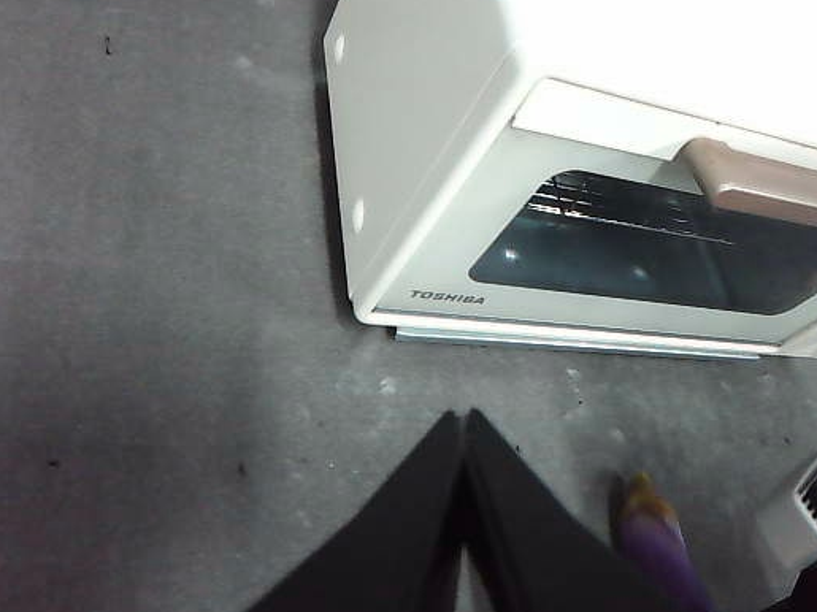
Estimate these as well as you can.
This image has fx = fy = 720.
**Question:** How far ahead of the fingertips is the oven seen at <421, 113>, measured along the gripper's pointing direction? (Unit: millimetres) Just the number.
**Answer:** 202

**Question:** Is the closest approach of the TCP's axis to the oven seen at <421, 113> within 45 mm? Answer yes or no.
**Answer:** yes

